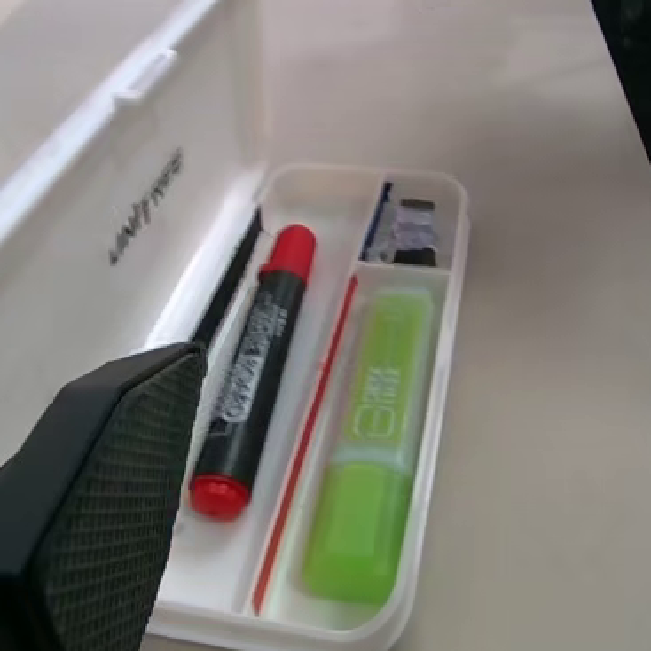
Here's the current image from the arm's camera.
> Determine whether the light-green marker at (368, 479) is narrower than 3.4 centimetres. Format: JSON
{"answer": true}
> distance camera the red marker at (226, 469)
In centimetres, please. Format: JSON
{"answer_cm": 20.0}
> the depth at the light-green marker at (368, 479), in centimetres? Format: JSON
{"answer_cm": 19.9}
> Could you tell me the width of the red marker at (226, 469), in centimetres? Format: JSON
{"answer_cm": 1.7}
